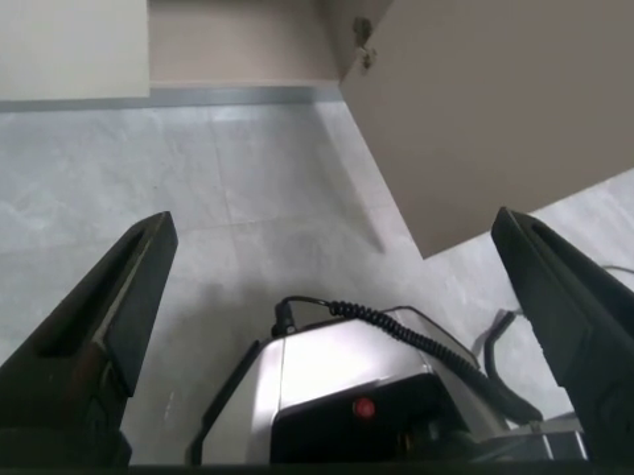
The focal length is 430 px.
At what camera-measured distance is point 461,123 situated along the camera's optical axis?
64.5 centimetres

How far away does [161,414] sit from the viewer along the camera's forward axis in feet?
2.369

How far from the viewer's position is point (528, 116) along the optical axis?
0.546 metres

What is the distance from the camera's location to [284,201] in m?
0.910

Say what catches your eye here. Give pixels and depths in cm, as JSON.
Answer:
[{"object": "cabinet door", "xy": [544, 107], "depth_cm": 52.7}]

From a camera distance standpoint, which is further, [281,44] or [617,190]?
[617,190]

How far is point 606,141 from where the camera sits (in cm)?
47.1

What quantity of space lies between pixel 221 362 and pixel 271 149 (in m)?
0.449

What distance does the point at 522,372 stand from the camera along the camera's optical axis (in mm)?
987

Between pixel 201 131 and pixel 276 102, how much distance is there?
0.182 m

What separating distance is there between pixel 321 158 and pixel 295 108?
5.11 inches

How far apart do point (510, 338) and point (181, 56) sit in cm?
90.9

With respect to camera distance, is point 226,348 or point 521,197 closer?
point 521,197

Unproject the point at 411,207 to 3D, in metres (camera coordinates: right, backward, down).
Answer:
(0.168, -0.783, -0.054)

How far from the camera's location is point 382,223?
3.189 ft

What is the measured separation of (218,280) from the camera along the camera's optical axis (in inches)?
32.15

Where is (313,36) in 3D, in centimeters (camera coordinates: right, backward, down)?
(-0.8, -88.1, -41.1)

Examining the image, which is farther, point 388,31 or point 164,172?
point 164,172
